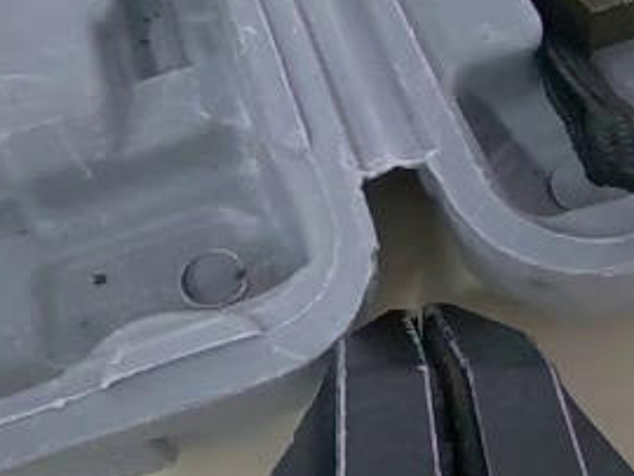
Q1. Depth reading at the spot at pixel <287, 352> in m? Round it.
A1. 0.09

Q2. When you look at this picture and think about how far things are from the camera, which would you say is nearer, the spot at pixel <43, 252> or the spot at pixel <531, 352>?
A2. spot at pixel <531, 352>

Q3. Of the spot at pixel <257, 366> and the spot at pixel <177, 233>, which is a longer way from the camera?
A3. spot at pixel <177, 233>

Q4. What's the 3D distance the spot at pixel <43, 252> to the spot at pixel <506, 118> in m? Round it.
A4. 0.06

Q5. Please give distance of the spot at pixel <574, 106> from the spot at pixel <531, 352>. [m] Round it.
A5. 0.03

